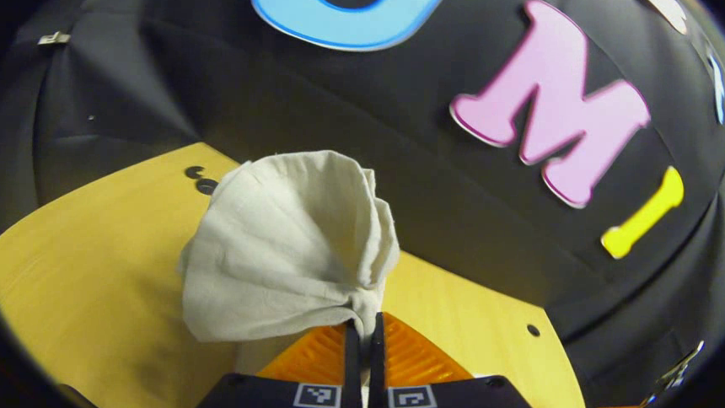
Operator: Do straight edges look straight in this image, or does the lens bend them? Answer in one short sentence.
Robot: The wide-angle lens visibly bends them, curving the edges of the scene.
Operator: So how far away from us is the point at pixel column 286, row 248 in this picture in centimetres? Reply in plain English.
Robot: It's 14 centimetres away.
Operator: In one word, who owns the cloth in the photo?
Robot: Unknown
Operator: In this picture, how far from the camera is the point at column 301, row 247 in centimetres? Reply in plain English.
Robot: 15 centimetres from the camera.
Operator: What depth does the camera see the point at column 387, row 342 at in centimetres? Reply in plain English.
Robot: 10 centimetres, roughly.
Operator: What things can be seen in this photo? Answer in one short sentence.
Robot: A gripper with orange fingers and square markers, a pale cloth, a yellowish wooden surface, and a black covering with colourful letters are in view.
